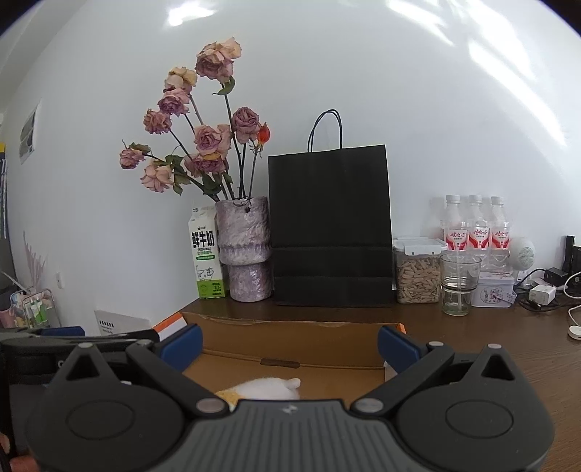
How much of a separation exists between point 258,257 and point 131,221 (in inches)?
21.96

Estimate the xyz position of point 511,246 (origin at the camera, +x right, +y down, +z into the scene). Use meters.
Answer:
(0.526, -0.038, 0.486)

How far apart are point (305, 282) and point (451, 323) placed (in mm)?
312

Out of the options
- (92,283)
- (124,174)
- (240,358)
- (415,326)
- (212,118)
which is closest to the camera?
(240,358)

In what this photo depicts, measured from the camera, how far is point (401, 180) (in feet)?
1.88

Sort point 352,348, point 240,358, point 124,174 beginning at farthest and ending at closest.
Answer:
point 124,174 > point 240,358 > point 352,348

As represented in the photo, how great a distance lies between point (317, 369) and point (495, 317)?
36.5 cm

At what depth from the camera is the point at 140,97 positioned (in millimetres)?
705

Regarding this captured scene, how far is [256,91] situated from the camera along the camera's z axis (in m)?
0.61

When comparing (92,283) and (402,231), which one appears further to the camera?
(92,283)

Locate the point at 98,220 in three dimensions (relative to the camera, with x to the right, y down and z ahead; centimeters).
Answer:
(-78.7, -17.0, 88.9)

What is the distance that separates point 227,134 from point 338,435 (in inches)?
20.89

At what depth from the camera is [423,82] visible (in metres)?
0.49

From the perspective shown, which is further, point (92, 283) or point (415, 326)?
point (92, 283)

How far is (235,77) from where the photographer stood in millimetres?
611

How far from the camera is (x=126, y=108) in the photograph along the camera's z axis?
731 millimetres

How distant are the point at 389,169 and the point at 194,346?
0.59 meters

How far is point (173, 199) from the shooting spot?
757 millimetres

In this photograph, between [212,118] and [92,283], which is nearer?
[212,118]

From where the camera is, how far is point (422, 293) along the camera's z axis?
51.7 centimetres

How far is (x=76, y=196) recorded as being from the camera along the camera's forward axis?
908 mm

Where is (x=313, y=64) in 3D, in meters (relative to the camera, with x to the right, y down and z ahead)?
(0.058, -0.501, 0.551)

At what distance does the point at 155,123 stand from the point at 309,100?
1.215 ft
